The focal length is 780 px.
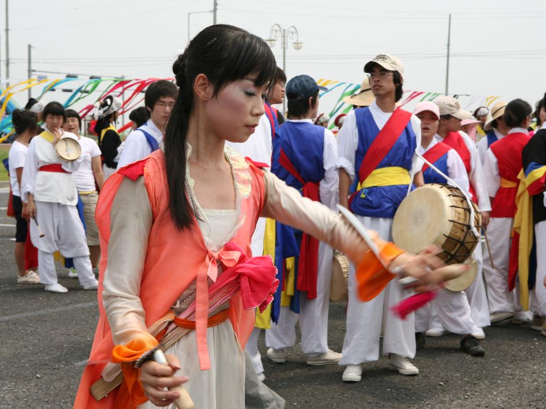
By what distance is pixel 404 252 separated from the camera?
2.11 metres

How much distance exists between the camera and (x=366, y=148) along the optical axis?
545cm

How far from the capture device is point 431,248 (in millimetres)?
2066

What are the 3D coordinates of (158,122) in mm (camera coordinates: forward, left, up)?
(5346, 787, 564)

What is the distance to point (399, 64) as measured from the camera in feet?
18.2

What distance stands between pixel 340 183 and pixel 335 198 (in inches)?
11.0

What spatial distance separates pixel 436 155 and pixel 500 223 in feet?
4.24

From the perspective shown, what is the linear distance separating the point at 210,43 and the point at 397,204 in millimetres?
3339

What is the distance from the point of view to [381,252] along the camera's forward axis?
2117mm

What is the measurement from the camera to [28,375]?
5365mm

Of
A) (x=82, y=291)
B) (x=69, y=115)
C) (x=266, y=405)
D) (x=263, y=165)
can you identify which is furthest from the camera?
(x=69, y=115)

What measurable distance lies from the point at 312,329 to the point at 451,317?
1.24 meters

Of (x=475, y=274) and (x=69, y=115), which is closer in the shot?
(x=475, y=274)

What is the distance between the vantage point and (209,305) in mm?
2182

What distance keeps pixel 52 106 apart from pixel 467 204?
5.26 metres

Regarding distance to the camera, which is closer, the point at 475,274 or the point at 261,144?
the point at 261,144

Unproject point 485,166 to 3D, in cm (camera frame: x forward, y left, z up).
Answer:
(745, -205, 37)

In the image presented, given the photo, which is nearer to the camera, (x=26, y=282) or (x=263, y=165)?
(x=263, y=165)

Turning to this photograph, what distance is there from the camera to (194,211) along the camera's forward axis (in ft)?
7.15

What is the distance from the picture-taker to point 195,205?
7.17ft

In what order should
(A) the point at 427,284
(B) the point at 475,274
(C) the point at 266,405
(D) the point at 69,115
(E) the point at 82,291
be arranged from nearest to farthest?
(A) the point at 427,284, (C) the point at 266,405, (B) the point at 475,274, (E) the point at 82,291, (D) the point at 69,115

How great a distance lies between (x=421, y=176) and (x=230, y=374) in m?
3.74

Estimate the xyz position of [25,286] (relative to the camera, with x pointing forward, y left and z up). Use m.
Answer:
(8.68, 2.73, -0.90)
